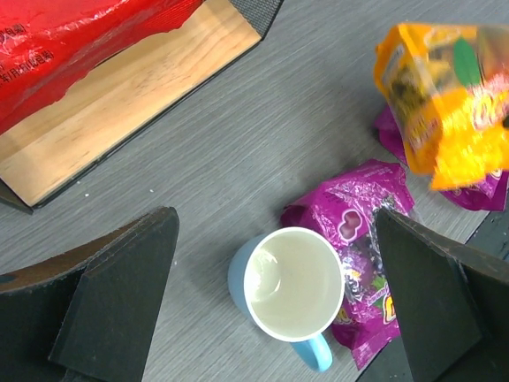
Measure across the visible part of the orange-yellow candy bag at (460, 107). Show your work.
True size ≈ 14.8 cm
Endpoints: (460, 187), (462, 26)
Apparent size = √((462 − 460)² + (187 − 26)²) = 161 px
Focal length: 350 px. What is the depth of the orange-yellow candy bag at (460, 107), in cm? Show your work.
Distance = focal length × true size ÷ apparent size = 350 × 14.8 ÷ 161 = 32.2 cm
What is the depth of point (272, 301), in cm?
32.7
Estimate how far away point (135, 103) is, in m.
0.333
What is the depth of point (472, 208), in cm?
45.0
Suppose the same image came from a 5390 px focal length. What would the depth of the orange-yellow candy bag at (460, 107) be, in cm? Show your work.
Distance = focal length × true size ÷ apparent size = 5390 × 14.8 ÷ 161 = 495.5 cm
